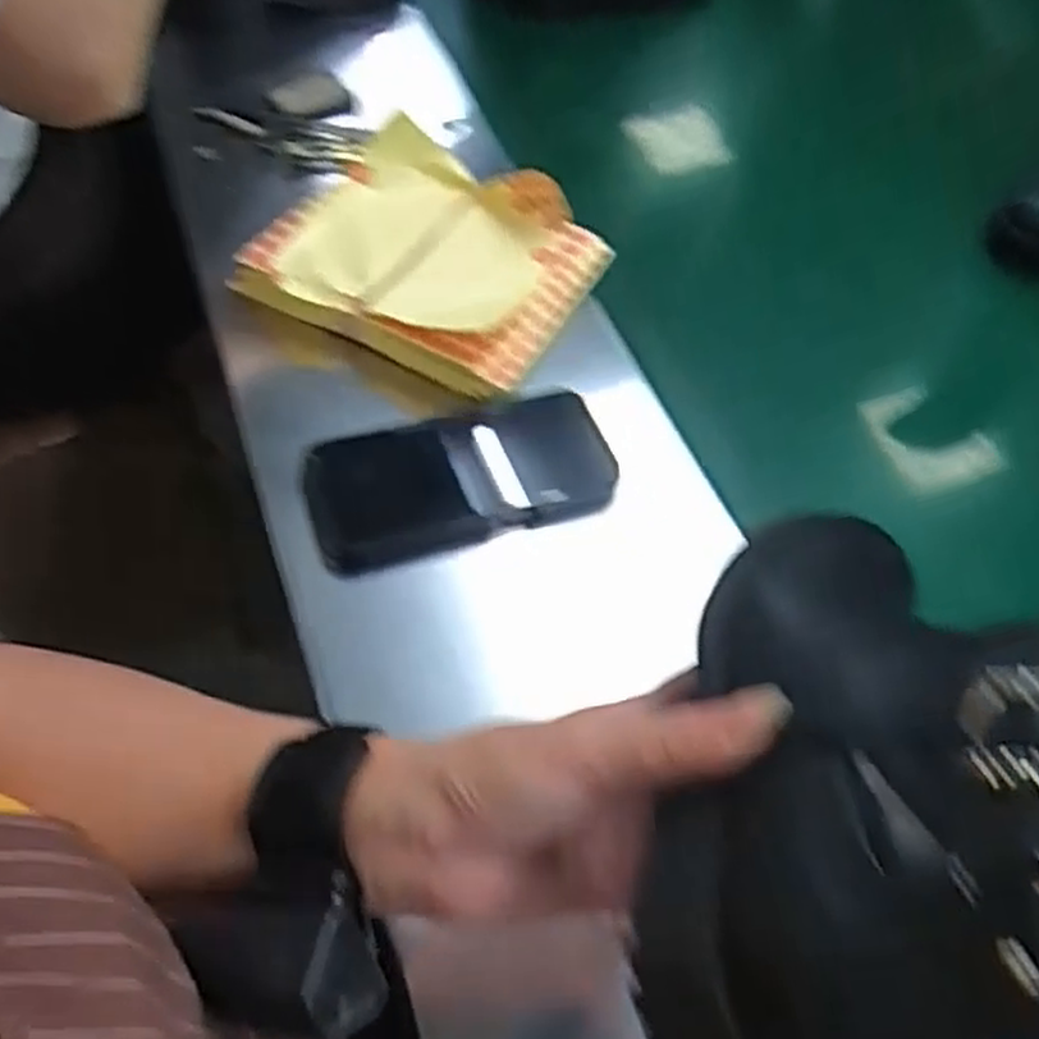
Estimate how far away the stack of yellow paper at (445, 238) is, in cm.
59.8
